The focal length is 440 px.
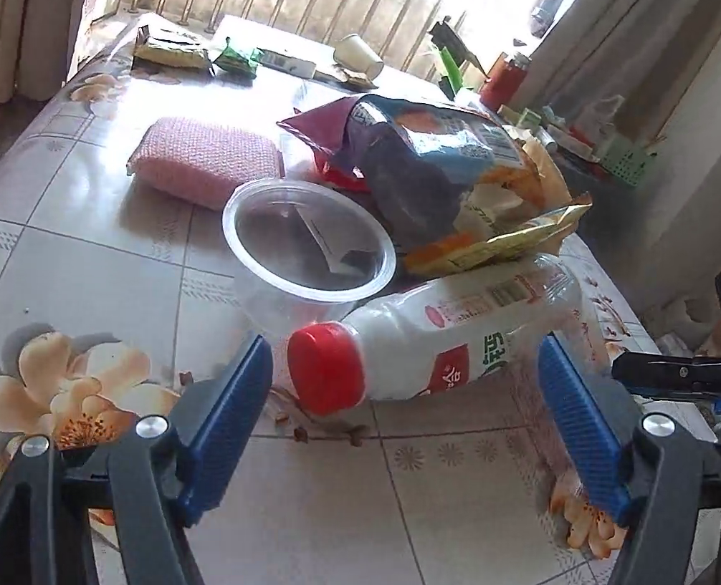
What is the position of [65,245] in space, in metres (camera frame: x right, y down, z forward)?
(-0.161, -0.018, 0.199)

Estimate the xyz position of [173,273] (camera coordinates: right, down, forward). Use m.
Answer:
(-0.102, -0.008, 0.225)

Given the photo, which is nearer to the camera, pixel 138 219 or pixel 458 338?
pixel 458 338

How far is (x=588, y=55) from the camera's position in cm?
110.5

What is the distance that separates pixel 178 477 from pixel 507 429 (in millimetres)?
212

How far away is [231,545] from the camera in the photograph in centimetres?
14.4

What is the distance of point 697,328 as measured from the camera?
1.29m

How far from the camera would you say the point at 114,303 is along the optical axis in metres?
0.19

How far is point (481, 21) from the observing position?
1.90 meters

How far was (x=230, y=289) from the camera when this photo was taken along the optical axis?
23.6 centimetres

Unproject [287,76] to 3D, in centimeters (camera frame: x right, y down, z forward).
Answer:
(-9.8, -26.6, 50.1)

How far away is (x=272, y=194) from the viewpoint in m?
0.23

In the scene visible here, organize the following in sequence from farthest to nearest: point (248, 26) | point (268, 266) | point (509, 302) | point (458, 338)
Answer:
point (248, 26), point (268, 266), point (509, 302), point (458, 338)

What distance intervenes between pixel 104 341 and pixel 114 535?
8.8cm

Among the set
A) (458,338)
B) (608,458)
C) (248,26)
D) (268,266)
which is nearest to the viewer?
(608,458)

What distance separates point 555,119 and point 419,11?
1198 millimetres

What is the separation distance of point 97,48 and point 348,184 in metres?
1.63

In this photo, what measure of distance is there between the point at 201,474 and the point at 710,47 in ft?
5.62

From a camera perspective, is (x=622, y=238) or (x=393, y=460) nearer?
(x=393, y=460)

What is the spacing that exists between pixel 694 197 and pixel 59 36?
1.93 meters

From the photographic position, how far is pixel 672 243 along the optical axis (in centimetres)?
121.0

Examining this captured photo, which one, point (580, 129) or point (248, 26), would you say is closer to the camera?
point (248, 26)

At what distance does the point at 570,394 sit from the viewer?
3.60 inches
